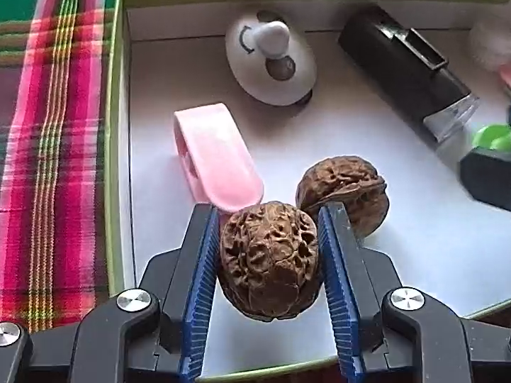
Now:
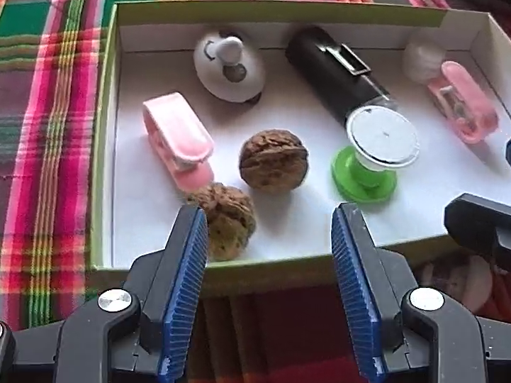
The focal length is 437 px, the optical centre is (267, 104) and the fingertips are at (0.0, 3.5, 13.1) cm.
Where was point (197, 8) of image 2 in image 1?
out of view
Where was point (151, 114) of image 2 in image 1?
[182, 130]
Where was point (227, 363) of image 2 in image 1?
out of view
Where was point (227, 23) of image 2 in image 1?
[263, 2]
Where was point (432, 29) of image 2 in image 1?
[500, 6]
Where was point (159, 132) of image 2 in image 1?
[191, 156]
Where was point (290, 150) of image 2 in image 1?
[368, 185]
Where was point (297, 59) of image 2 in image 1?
[355, 47]
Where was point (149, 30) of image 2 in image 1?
[166, 12]
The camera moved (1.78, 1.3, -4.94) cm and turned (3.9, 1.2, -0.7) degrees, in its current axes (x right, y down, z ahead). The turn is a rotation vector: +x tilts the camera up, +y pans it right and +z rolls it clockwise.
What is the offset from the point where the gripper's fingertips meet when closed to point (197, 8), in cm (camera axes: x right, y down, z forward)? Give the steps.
Same point in image 1: out of view, so can't triangulate
Estimated depth ≈ 23.0 cm
Right of the camera ≈ -3.8 cm
Down from the camera ≈ -5.2 cm
Offset = (right, down, depth) - fingertips = (-3.8, -5.2, 23.0) - (0.0, 3.5, 13.1) = (-3.8, -8.7, 9.9) cm
Would closing now pinch that exact spot? no
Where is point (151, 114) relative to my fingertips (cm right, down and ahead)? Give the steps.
Same point in image 1: (182, 130)
Lens distortion: small
Without the rotation = (182, 130) rotated by (-3.9, -1.2, 0.7) degrees = (171, 159)
Shift in y = 159 - 114 = 45 px
Pixels from centre = 159 - 104 = 55 px
Depth = (focal length · move down - pixels from centre · move ahead) / shift = (437 · 1.3 - 55 · (-4.94)) / 45 = (568.1 - (-271.7)) / 45 = 839.8 / 45 = 18.7 cm
Right of the camera = (x - centre x) · depth / focal length = (151 - 267) · 18.7 / 437 = -5.0 cm
Down from the camera = (y - centre y) · depth / focal length = (114 - 104) · 18.7 / 437 = 0.4 cm
Offset = (right, down, depth) - fingertips = (-5.0, 0.4, 18.7) - (0.0, 3.5, 13.1) = (-5.0, -3.1, 5.6) cm
Would closing now pinch that exact spot? no
